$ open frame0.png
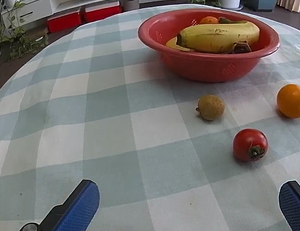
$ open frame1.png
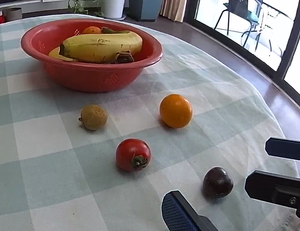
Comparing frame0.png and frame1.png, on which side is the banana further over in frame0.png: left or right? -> right
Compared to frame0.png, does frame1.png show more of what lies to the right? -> yes
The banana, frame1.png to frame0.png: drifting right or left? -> right
